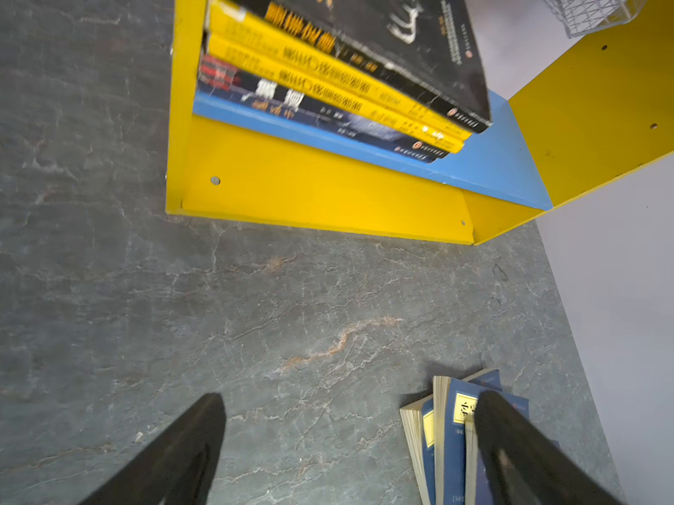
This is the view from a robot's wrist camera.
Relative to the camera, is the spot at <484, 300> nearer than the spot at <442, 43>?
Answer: no
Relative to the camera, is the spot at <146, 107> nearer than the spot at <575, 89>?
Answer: yes
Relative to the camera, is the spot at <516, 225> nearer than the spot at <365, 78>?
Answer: no
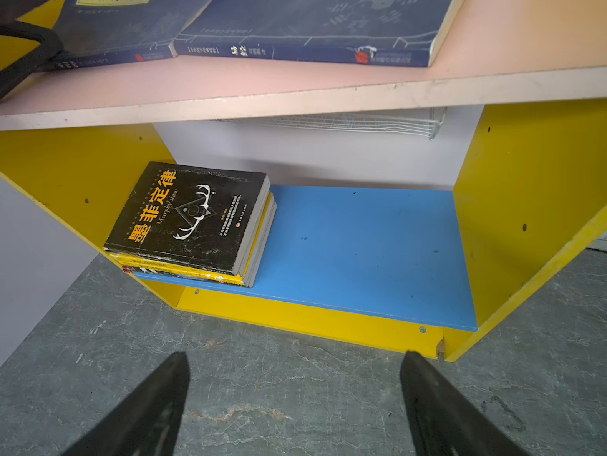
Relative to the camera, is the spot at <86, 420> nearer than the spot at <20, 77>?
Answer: no
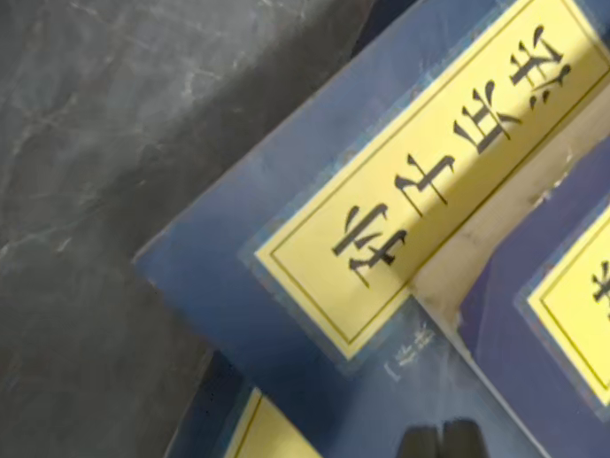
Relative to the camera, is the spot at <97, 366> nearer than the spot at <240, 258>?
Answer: no
